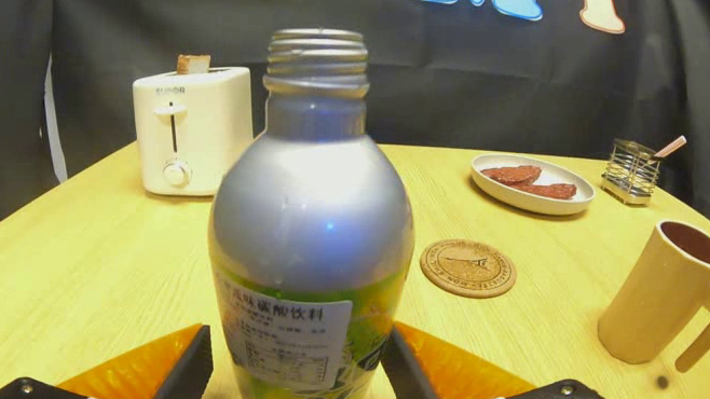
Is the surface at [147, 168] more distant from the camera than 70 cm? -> No
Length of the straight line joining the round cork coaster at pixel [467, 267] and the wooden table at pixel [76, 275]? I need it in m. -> 0.337 m or so.
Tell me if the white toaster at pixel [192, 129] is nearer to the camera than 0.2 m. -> No
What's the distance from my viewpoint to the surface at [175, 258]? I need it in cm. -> About 27.0 cm from the camera.
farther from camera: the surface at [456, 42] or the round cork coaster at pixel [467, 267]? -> The surface at [456, 42] is farther.
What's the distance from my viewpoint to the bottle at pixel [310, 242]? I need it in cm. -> The camera is 8.3 cm from the bottle at pixel [310, 242].
